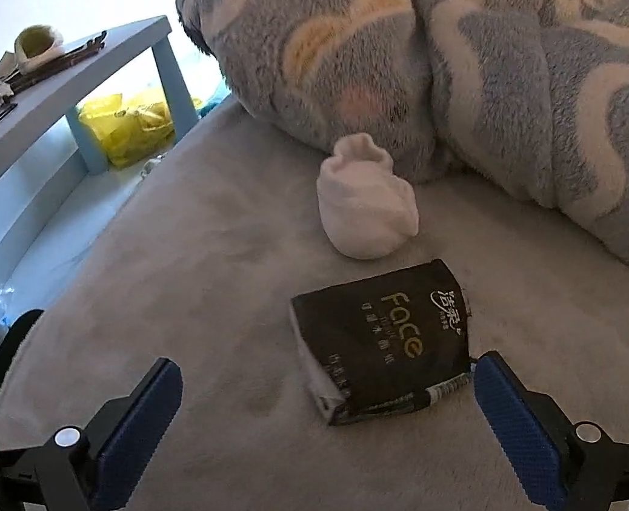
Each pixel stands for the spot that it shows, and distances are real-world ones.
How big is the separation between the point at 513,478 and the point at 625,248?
14.6 centimetres

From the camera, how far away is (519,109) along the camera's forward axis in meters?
0.152

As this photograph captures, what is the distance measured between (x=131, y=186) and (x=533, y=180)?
1093mm

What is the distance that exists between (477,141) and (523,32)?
7.1cm

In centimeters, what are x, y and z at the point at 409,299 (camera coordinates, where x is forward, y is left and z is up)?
(15.1, -3.9, -1.8)

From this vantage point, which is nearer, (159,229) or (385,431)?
(385,431)

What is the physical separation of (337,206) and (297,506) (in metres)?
0.131

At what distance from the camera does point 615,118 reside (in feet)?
0.426

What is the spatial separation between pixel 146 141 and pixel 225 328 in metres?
1.106

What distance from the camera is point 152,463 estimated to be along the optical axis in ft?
0.395

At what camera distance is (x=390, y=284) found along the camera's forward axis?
6.19 inches

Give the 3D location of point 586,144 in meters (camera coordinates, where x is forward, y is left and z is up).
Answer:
(0.140, -0.132, 0.054)

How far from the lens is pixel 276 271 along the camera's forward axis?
7.23 inches

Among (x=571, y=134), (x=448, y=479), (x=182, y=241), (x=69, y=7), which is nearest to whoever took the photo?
(x=448, y=479)

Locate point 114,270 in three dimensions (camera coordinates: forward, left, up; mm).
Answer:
(191, 114, -9)

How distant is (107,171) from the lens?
1.092 m

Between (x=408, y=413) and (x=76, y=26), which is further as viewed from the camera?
(x=76, y=26)

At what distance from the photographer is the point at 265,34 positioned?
16.6 cm

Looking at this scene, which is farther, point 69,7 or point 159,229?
point 69,7

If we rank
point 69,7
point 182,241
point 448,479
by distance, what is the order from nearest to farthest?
point 448,479 < point 182,241 < point 69,7

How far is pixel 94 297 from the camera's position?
18.0 centimetres

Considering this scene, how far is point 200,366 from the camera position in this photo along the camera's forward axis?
5.88 inches

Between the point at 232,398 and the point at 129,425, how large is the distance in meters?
0.066
